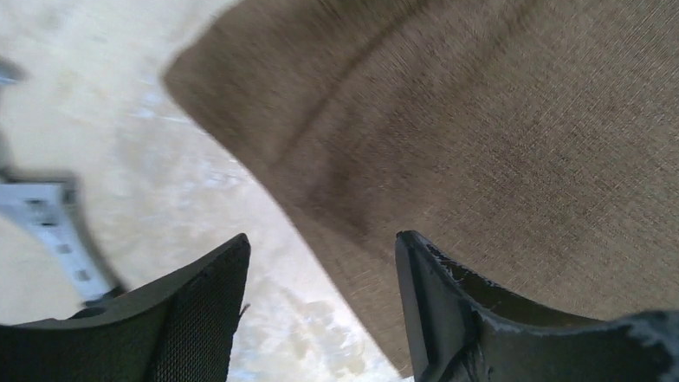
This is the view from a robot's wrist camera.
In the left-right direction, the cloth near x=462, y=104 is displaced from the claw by sixty-two millimetres to the right.
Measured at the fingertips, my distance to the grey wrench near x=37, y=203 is one hundred ninety-nine millimetres.
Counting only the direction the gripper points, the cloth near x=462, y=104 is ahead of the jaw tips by sixty-three millimetres.
